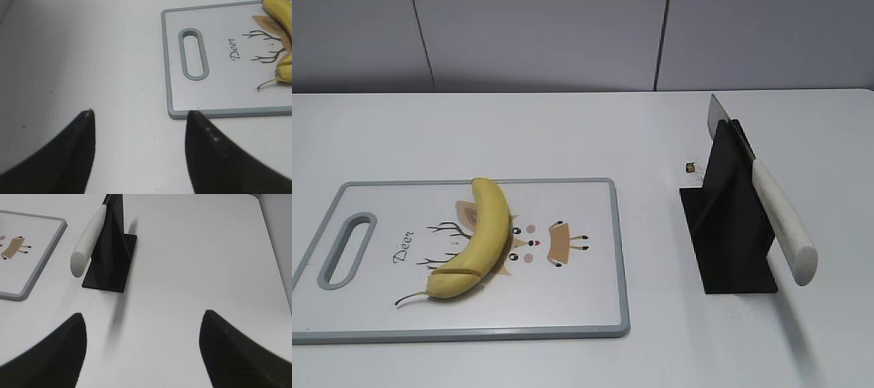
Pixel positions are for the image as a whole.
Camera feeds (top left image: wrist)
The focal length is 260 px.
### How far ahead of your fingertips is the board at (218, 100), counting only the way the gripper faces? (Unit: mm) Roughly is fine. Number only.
215

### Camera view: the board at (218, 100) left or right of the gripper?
right

